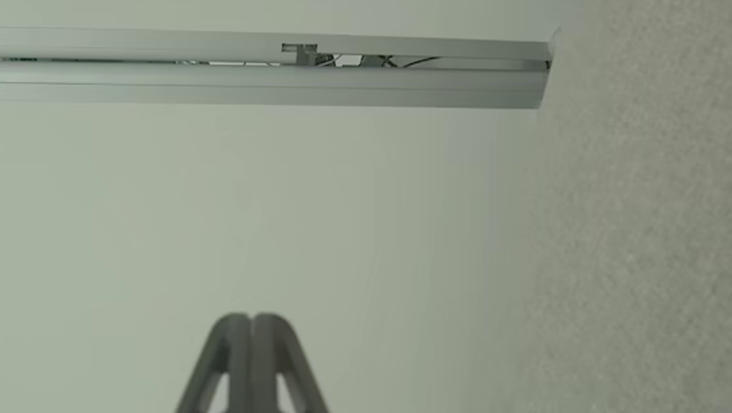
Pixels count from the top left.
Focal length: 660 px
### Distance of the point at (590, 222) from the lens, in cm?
31.5 cm.

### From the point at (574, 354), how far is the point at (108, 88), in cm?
54.0 cm.

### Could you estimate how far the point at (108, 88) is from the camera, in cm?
66.9 cm.

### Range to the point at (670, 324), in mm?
245 mm.

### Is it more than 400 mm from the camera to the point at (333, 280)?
Yes.

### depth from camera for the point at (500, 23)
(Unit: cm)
70.3 cm.

